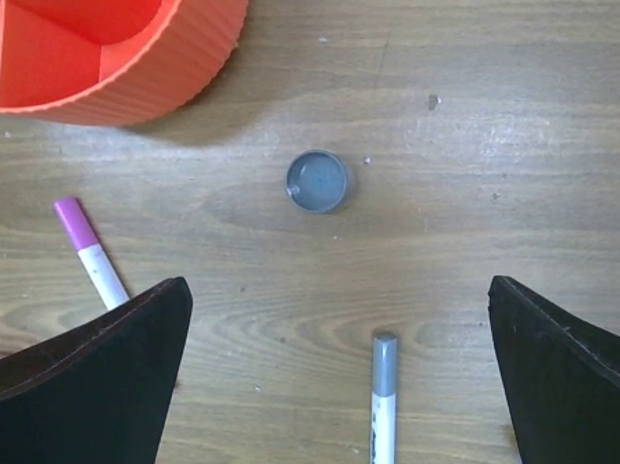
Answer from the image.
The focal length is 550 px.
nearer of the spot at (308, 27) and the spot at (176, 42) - The spot at (176, 42).
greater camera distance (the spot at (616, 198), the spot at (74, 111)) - The spot at (616, 198).
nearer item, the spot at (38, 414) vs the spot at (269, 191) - The spot at (38, 414).
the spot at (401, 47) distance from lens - 281 millimeters.
